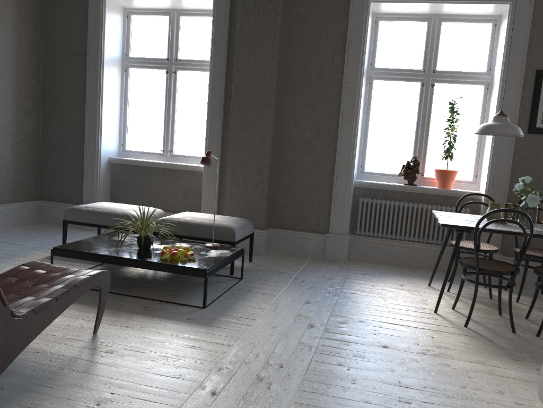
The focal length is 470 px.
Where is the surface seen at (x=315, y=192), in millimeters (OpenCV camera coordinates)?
(260, -132, 5195)

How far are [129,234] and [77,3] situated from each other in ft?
10.3

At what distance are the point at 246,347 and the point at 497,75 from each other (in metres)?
3.80

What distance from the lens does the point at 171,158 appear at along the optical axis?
5.94 meters

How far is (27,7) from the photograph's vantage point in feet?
18.0

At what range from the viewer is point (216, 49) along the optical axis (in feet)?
17.3

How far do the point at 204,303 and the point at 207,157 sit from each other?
1.22m

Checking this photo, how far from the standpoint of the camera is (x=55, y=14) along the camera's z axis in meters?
5.69

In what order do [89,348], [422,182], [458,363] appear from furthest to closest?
1. [422,182]
2. [458,363]
3. [89,348]

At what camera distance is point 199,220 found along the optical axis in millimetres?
4436

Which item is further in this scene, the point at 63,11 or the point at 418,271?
the point at 63,11

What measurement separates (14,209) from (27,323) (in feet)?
12.8

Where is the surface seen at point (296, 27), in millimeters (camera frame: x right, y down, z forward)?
(53, -1895, 5063)

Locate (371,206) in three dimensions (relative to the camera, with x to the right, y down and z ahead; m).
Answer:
(0.90, 0.03, 5.29)

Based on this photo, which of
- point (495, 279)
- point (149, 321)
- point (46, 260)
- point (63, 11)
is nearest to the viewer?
point (149, 321)

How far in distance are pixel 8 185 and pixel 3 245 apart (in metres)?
1.08

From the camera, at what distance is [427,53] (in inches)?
203

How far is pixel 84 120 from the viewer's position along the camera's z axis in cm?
574

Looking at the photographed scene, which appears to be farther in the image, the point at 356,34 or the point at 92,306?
the point at 356,34

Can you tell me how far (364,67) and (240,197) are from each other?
192 cm

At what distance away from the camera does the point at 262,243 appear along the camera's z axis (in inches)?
203

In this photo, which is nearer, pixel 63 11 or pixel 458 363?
pixel 458 363

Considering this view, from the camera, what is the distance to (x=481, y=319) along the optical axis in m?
3.69
